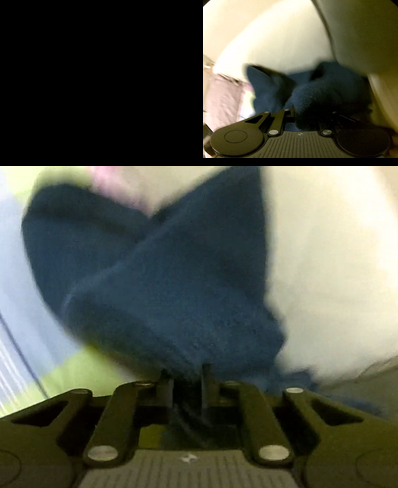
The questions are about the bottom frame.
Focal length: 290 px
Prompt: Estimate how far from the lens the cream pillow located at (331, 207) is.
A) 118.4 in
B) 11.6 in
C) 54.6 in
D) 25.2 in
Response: B)

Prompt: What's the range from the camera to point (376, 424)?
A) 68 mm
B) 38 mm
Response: A)

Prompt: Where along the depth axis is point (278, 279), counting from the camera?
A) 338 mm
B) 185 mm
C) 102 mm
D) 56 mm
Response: A)

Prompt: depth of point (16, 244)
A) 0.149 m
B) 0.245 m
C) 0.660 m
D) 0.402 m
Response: B)

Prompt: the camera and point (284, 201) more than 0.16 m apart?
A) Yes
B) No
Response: A)

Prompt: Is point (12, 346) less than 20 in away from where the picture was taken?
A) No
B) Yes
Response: B)

